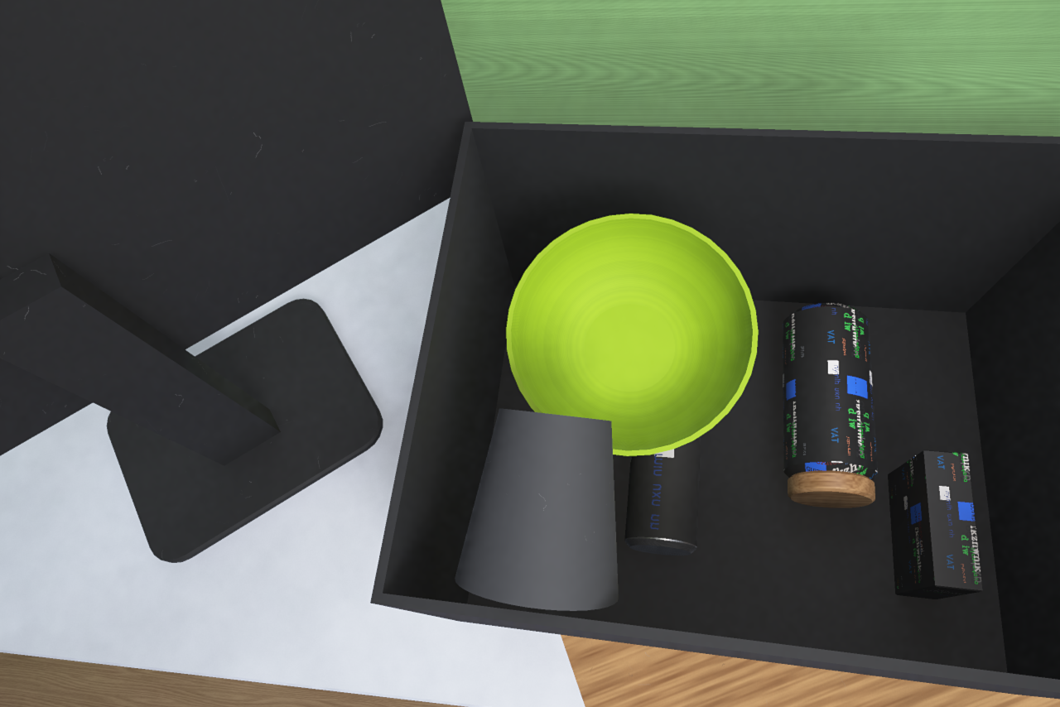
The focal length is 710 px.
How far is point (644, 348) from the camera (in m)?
0.470
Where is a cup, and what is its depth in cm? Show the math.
Location: (544, 515)
Edge pixels: (534, 608), (555, 414)
Apparent size = sqrt((555 - 534)^2 + (608 - 414)^2) = 195 px
Actual size: about 9.3 cm
Depth = focal length * actual size / apparent size = 710 * 9.3 / 195 = 33.9 cm
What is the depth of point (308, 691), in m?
1.263
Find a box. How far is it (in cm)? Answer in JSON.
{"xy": [933, 526], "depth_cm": 47.4}
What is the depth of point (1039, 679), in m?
0.311
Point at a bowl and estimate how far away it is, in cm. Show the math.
Location: (633, 331)
Edge pixels: (525, 272), (743, 390)
Apparent size = sqrt((743 - 525)^2 + (390 - 272)^2) = 248 px
Actual size: about 14.9 cm
Depth = focal length * actual size / apparent size = 710 * 14.9 / 248 = 42.7 cm
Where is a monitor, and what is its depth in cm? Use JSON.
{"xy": [204, 224], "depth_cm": 43.1}
